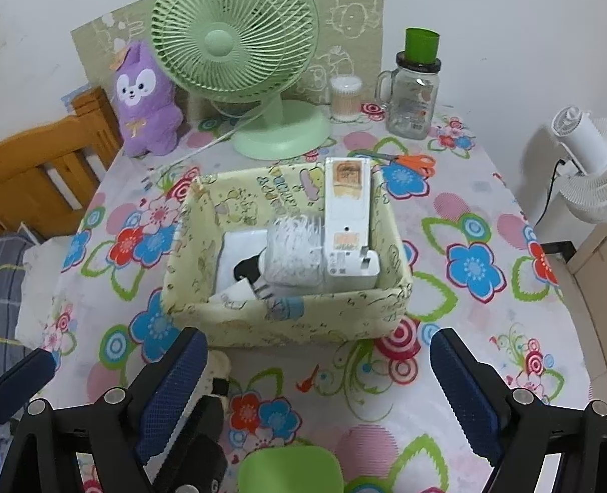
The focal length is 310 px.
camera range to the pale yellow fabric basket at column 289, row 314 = 0.219m
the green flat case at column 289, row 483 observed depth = 0.208m
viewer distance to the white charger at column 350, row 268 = 0.269m
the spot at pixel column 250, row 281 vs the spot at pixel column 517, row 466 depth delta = 0.288m
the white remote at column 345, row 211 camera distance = 0.296m
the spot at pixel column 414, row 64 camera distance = 0.373m
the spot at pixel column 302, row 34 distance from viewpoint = 0.286m
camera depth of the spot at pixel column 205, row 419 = 0.090m
